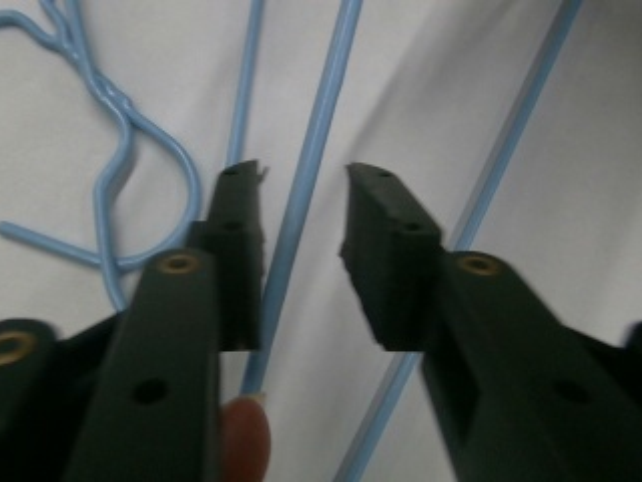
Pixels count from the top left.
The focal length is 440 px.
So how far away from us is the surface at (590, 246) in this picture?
17.8 cm from the camera.
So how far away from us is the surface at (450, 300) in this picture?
8.0 cm from the camera.
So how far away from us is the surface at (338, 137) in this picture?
16.1 cm from the camera.
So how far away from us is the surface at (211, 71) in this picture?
15.5 cm from the camera.
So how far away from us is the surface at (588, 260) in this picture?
17.7 cm from the camera.
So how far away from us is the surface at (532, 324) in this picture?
7.0 cm from the camera.
